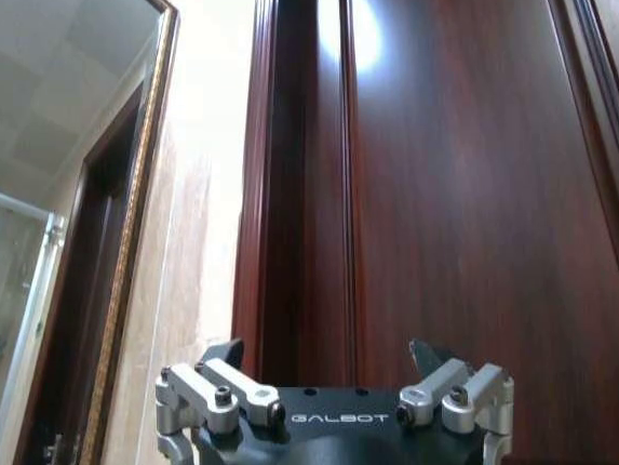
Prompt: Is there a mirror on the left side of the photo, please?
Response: Yes, there is.

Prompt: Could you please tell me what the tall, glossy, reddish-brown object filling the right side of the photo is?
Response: It looks like a wooden door.

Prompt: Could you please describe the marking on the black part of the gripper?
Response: It has the word "GALBOT" printed in light capital letters.

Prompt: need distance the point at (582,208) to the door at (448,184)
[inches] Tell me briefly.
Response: Around 6.9 inches.

